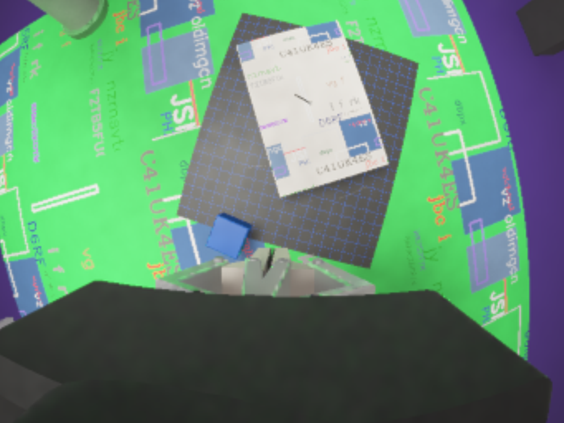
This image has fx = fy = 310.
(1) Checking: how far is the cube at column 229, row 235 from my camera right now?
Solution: 34.7 cm
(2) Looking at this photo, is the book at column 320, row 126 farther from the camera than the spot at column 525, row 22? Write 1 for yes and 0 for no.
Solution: 0
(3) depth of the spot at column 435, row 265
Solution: 38.7 cm
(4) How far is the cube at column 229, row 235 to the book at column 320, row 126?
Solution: 16.5 cm
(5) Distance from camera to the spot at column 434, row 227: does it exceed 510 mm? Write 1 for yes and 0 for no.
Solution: 0
